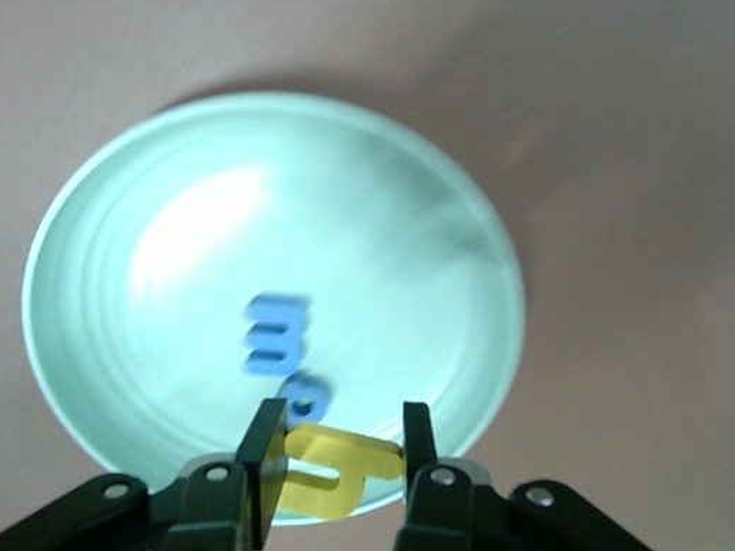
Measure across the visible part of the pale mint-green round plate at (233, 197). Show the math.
Real size ~ 19.2 cm
Opposite edges: (23, 311), (514, 256)
Size in the image = sqrt((514 - 23)**2 + (311 - 256)**2) = 494 px
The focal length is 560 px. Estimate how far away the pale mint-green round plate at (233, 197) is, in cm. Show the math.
Distance = focal length * real size / size in the image = 560 * 19.2 / 494 = 21.8 cm
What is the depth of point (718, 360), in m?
0.273
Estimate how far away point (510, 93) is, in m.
0.219
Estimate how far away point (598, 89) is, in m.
0.221
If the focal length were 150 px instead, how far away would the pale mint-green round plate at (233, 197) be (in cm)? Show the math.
Distance = focal length * real size / size in the image = 150 * 19.2 / 494 = 5.8 cm
